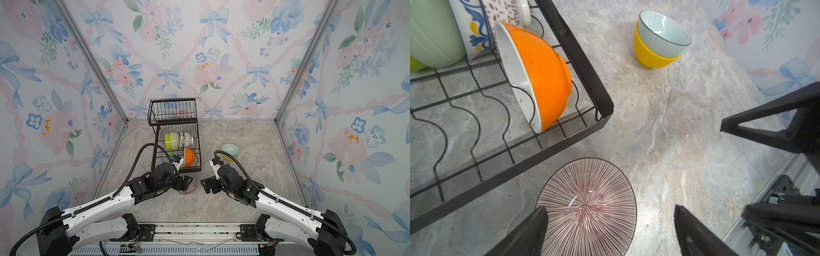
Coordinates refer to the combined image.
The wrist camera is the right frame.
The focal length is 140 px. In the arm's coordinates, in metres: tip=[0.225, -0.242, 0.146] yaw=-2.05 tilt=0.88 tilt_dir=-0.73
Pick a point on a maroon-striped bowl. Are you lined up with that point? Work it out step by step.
Maroon-striped bowl: pixel (587, 206)
Spot straight below the gripper: (588, 200)
Offset right in the picture ≈ 0.000 m
Offset up in the picture ≈ -0.006 m
Picture right, in the arm's axes = (cos(yaw), sin(yaw)) = (cos(-2.05), sin(-2.05)) = (-0.461, -0.887)
Picture up, in the arm's axes = (-sin(yaw), cos(yaw)) = (0.887, -0.461)
Move = offset right × picture right + offset up × picture up = 0.000 × (-0.461, -0.887) + (-0.006) × (0.887, -0.461) = (-0.005, 0.003) m
New position = tip + move = (0.225, -0.242) + (-0.005, 0.003) = (0.220, -0.239) m
Length of the move = √((-0.005)² + 0.003²) = 0.006 m
Lined up (within 0.02 m)? 0.006 < 0.02, so yes
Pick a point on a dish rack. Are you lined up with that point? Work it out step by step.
Dish rack: pixel (584, 66)
Spot straight below the gripper: (588, 200)
Offset right in the picture ≈ -0.021 m
Offset up in the picture ≈ 0.177 m
Picture right, in the arm's axes = (cos(yaw), sin(yaw)) = (cos(-2.05), sin(-2.05)) = (-0.461, -0.887)
Picture up, in the arm's axes = (-sin(yaw), cos(yaw)) = (0.887, -0.461)
Move = offset right × picture right + offset up × picture up = -0.021 × (-0.461, -0.887) + 0.177 × (0.887, -0.461) = (0.167, -0.063) m
New position = tip + move = (0.225, -0.242) + (0.167, -0.063) = (0.392, -0.305) m
Length of the move = √(0.167² + (-0.063)²) = 0.178 m
Lined up (within 0.02 m)? 0.178 ≥ 0.02, so no
